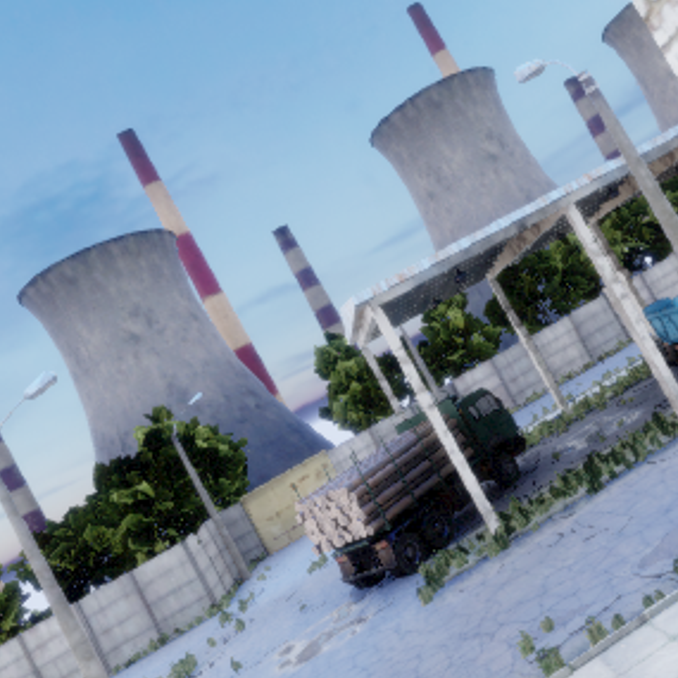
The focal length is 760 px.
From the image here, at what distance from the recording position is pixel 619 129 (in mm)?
13780

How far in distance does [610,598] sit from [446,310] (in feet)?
127

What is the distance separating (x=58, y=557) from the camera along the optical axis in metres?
42.6

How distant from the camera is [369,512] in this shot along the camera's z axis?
2358 centimetres

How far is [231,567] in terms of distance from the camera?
4660 centimetres

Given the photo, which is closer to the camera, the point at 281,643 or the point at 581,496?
the point at 581,496

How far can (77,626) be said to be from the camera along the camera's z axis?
21535mm

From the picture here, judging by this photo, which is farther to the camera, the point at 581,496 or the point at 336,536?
the point at 336,536

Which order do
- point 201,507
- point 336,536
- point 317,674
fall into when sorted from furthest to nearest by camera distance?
1. point 201,507
2. point 336,536
3. point 317,674

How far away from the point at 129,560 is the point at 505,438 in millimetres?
22916

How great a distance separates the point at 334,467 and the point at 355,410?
8.82m

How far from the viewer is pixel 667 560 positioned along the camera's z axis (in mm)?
14097

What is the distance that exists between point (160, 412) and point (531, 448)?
28.6 metres

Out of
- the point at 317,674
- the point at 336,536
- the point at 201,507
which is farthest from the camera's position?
the point at 201,507

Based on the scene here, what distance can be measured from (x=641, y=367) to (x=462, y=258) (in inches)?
668

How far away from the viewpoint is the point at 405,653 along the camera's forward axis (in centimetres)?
1791

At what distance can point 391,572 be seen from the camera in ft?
79.3

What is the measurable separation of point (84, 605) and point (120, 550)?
3.89 m

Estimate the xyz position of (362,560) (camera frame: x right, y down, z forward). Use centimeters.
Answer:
(97, 694, 2483)

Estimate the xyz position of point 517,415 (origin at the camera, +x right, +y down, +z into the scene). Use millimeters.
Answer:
(11320, 4645, 46412)

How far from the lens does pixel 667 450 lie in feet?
68.2

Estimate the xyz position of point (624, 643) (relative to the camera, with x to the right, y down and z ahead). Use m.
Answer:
(4.72, 4.94, 12.16)

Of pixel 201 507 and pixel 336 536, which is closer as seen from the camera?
pixel 336 536
